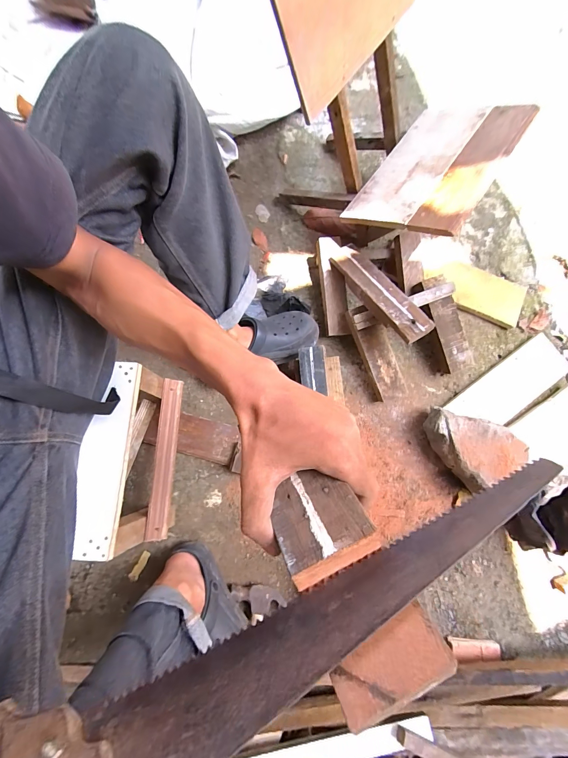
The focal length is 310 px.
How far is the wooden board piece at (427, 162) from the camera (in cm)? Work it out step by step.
Edge pixels: (342, 221), (539, 108)
Real span: about 44.2 cm
Apparent span = sqrt((539 - 342)^2 + (221 - 108)^2) = 227 px
Distance from the camera = focal length * real span / apparent span = 310 * 44.2 / 227 = 60.4 cm
